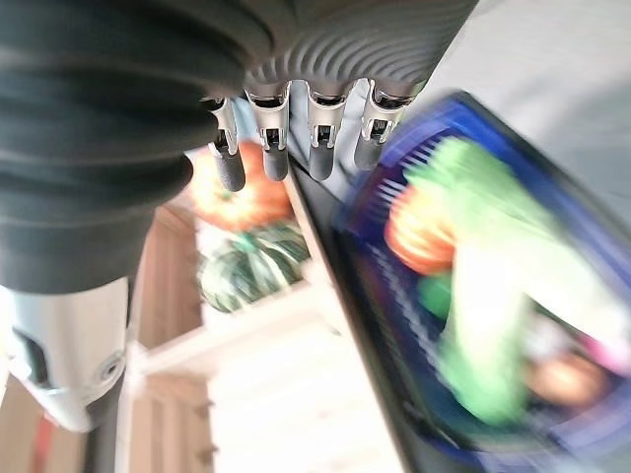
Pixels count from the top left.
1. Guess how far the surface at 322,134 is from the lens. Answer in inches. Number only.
6.2
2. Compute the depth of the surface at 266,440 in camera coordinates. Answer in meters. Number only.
0.558
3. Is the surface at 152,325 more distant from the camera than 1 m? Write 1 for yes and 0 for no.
0
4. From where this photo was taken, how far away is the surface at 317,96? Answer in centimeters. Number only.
13.5
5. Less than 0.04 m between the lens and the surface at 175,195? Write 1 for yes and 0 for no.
0
